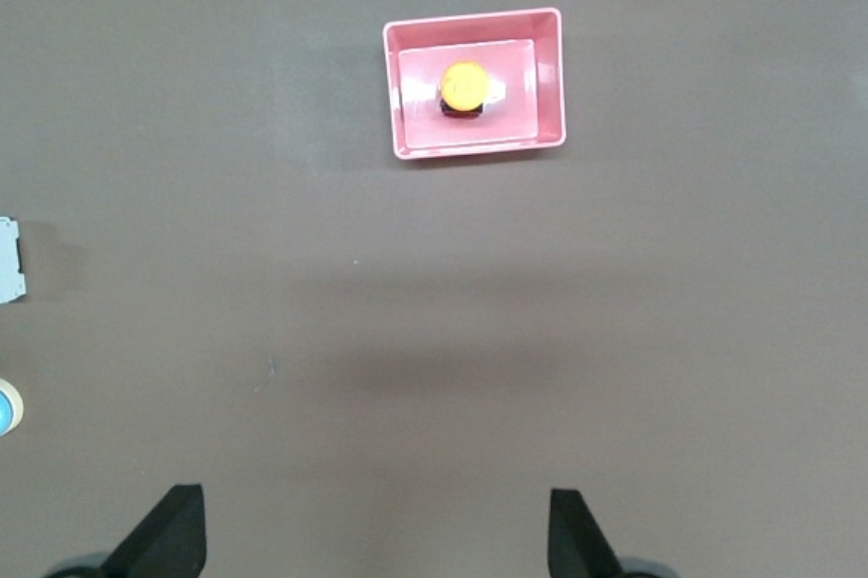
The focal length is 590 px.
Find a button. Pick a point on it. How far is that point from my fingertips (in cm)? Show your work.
Where the fingertips would meet: pixel (382, 504), depth ≈ 16.4 cm
Button: pixel (463, 84), depth ≈ 46.6 cm
Ahead = object depth − fingertip depth = 46.6 − 16.4 = 30.2 cm
Right of the fingertips ≈ 4.5 cm
Down from the fingertips ≈ -22.4 cm
Distance = √(ahead² + right² + down²) = √(30.2² + 4.5² + (-22.4)²) = 37.9 cm
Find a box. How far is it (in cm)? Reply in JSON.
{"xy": [545, 70], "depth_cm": 51.6}
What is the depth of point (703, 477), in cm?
63.1
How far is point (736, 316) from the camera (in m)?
0.60
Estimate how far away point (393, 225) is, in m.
0.57
